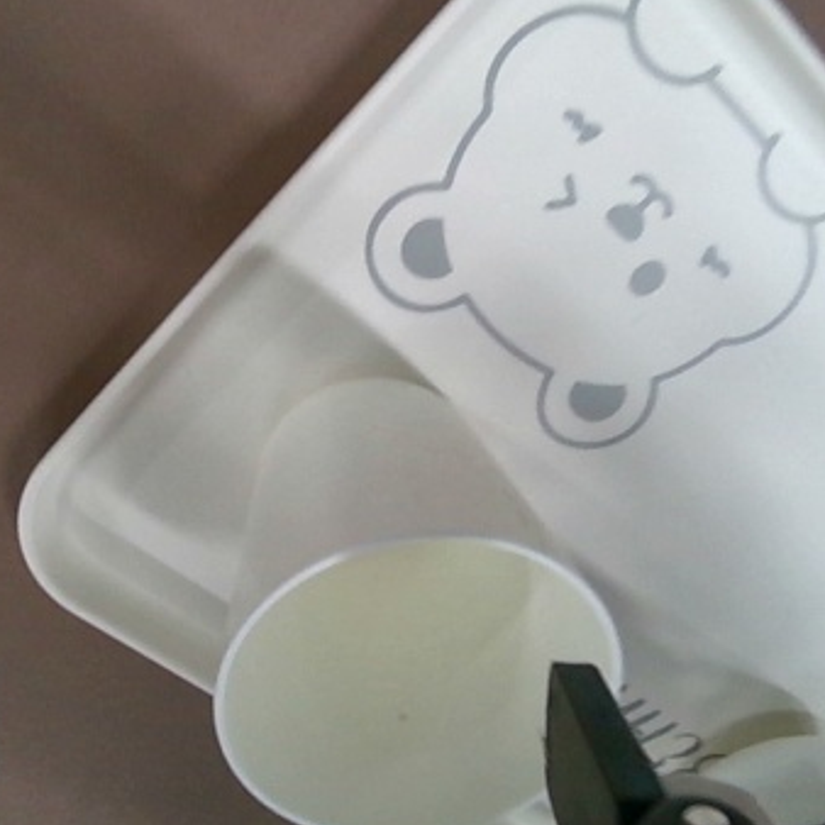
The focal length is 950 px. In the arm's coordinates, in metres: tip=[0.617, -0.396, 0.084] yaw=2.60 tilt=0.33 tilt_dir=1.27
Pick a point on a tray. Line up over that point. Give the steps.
Tray: at (608, 218)
Spot straight below the gripper: (258, 467)
Offset right in the picture ≈ 0.087 m
Offset up in the picture ≈ 0.061 m
Picture right, in the arm's axes = (cos(yaw), sin(yaw)) = (cos(2.60), sin(2.60)) = (-0.857, 0.516)
Picture up, in the arm's axes = (-sin(yaw), cos(yaw)) = (-0.516, -0.857)
Move = offset right · picture right + offset up · picture up = 0.087 · (-0.857, 0.516) + 0.061 · (-0.516, -0.857) = (-0.106, -0.007) m
Target = tip + move = (0.617, -0.396) + (-0.106, -0.007) = (0.511, -0.403) m
Length of the move = √((-0.106)² + (-0.007)²) = 0.106 m
Lined up already (within 0.02 m)? 0.106 ≥ 0.02, so no
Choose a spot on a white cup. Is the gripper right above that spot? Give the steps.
White cup: at (430, 731)
Spot straight below the gripper: (258, 467)
Offset right in the picture ≈ 0.035 m
Offset up in the picture ≈ -0.034 m
Picture right, in the arm's axes = (cos(yaw), sin(yaw)) = (cos(2.60), sin(2.60)) = (-0.857, 0.516)
Picture up, in the arm's axes = (-sin(yaw), cos(yaw)) = (-0.516, -0.857)
Move = offset right · picture right + offset up · picture up = 0.035 · (-0.857, 0.516) + (-0.034) · (-0.516, -0.857) = (-0.012, 0.047) m
Target = tip + move = (0.617, -0.396) + (-0.012, 0.047) = (0.605, -0.349) m
Length of the move = √((-0.012)² + 0.047²) = 0.049 m
Lined up (within 0.02 m)? 0.049 ≥ 0.02, so no
